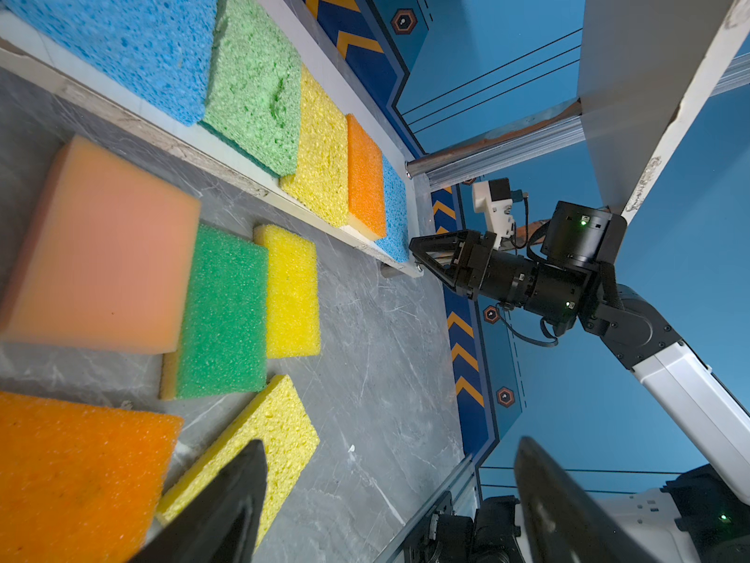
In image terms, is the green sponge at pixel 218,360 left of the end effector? yep
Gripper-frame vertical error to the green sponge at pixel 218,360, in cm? 6.4 centimetres down
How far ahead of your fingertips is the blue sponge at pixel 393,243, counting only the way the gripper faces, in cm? 31.0 centimetres
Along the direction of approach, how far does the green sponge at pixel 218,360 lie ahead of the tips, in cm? 11.8 centimetres
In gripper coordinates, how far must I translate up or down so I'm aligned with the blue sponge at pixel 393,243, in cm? 5.5 centimetres down
